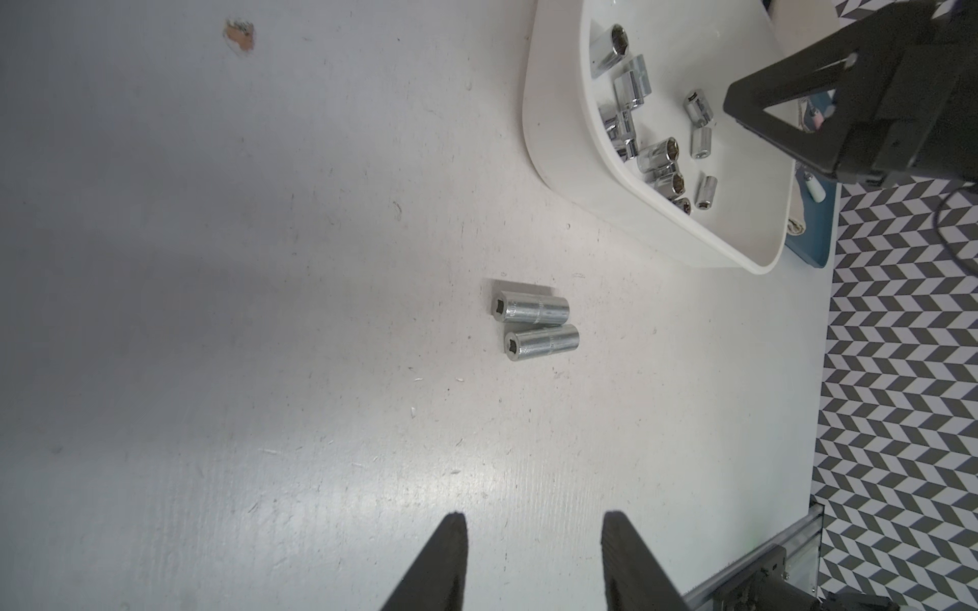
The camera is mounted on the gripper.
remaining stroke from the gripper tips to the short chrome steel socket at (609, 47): 21.2 cm
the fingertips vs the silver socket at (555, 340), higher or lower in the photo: Lower
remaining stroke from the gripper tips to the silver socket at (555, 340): 12.5 cm
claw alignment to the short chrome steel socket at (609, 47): Right 6.4 cm and up 13.7 cm
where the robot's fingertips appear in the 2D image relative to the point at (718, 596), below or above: Above
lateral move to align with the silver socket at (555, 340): Right 2.8 cm
